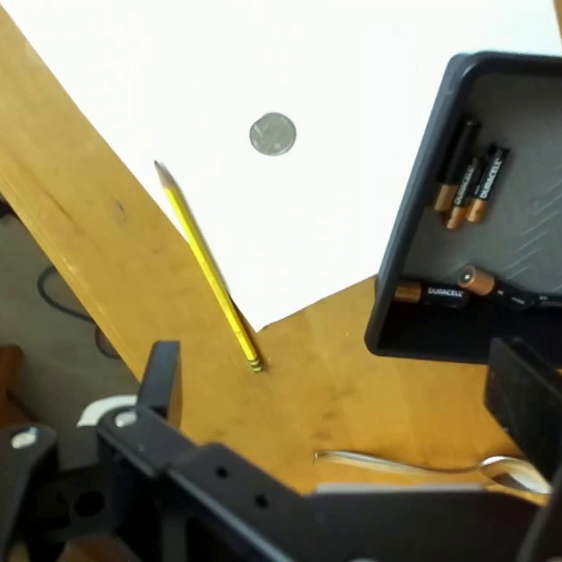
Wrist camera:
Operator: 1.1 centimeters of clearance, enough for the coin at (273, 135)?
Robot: no
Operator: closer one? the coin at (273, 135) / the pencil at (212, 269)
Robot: the coin
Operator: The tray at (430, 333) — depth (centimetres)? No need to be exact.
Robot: 35 centimeters
